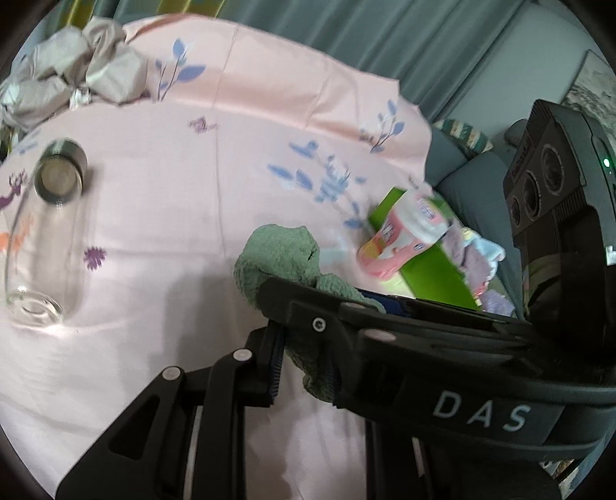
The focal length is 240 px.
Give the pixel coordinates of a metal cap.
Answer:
[60, 173]

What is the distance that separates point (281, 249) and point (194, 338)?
3.95 inches

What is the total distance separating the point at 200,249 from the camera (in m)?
0.200

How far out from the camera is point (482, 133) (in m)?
0.875

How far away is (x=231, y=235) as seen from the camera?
0.745ft

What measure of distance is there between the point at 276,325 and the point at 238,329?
0.311ft

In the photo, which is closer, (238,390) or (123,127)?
(238,390)

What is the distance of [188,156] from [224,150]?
0.060m

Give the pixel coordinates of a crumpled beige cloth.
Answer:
[77, 77]

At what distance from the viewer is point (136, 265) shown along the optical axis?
0.160m

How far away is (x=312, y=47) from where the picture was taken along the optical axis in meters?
0.715

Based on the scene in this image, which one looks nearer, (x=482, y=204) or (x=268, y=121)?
(x=268, y=121)

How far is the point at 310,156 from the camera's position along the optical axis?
0.421m

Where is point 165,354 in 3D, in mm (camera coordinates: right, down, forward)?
(-101, 73, 133)

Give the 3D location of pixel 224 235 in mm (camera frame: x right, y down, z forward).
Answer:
(-82, -16, 223)

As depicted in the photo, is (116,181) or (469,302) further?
(469,302)

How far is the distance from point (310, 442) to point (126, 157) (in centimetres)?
35.9

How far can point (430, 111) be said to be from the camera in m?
1.143

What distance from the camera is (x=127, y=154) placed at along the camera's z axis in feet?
0.718
